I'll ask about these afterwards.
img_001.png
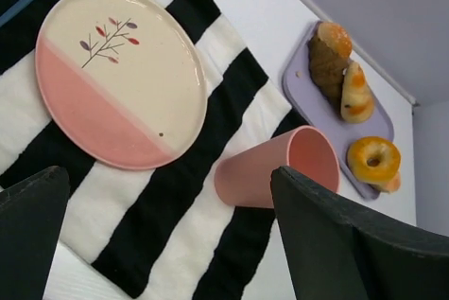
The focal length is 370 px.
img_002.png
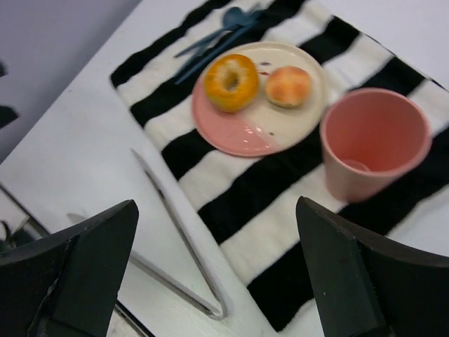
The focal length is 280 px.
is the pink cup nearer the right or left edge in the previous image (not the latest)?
right

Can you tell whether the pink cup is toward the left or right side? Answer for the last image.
right

